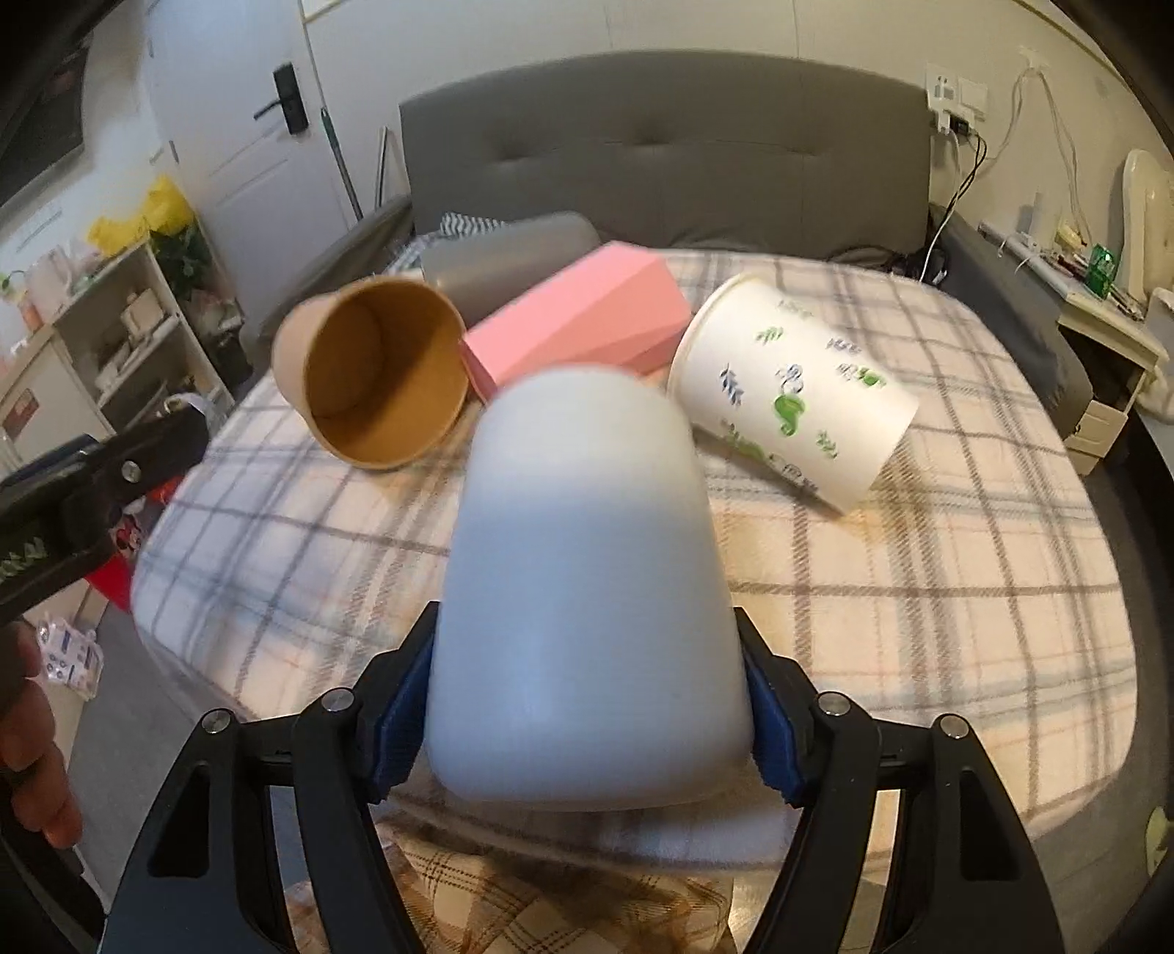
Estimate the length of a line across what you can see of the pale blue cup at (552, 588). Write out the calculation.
Physical size: about 6.3 cm
Opposite edges: (444, 588), (728, 588)
Size in pixels = 728 - 444 = 284 px
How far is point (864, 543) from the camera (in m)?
0.148
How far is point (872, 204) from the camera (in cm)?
61.9
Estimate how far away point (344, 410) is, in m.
0.239
